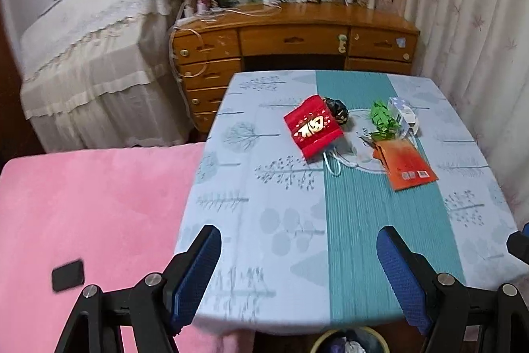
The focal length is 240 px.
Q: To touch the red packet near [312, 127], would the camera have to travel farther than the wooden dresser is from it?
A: No.
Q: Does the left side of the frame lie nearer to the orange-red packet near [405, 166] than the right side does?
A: No.
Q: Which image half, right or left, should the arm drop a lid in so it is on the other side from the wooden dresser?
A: Left.
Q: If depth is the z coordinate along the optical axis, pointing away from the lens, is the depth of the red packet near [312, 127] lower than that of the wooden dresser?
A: Yes.
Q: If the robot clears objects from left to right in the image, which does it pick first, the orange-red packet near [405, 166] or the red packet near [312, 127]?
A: The red packet.
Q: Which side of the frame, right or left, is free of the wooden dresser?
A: Left.
